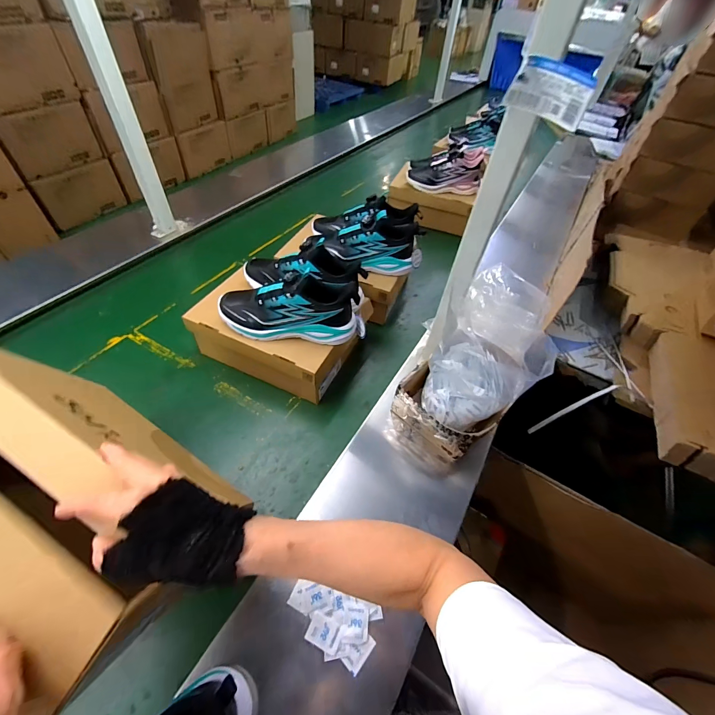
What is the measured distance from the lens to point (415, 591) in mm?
283

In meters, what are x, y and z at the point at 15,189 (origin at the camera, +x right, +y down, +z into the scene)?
(-1.619, -0.798, 1.599)

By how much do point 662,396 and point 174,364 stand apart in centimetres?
107.1

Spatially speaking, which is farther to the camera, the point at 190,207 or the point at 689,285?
the point at 190,207

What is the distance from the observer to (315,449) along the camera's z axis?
2.161 feet

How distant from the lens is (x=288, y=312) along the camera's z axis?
0.624 metres

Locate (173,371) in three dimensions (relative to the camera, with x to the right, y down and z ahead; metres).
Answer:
(-0.410, 0.030, 0.753)

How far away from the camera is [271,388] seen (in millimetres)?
745

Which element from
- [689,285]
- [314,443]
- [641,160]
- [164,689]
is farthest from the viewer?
[641,160]

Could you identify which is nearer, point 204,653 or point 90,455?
point 90,455

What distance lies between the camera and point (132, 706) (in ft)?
1.381

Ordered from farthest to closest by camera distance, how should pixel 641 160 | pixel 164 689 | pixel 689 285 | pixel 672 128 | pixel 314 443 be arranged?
1. pixel 641 160
2. pixel 672 128
3. pixel 689 285
4. pixel 314 443
5. pixel 164 689

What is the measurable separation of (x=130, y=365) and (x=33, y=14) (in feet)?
7.498

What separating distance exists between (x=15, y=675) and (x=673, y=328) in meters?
1.215

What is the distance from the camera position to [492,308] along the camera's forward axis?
87.7 cm

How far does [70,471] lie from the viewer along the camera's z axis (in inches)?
10.92

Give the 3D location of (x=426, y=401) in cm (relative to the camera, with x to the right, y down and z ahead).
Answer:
(13.3, 8.6, 65.4)

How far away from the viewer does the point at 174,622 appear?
0.463 meters

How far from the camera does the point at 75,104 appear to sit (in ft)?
6.517

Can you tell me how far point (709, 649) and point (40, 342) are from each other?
5.106 feet

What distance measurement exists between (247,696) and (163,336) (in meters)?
0.744

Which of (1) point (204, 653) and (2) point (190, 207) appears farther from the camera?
(2) point (190, 207)

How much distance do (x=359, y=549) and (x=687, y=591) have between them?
90.7cm
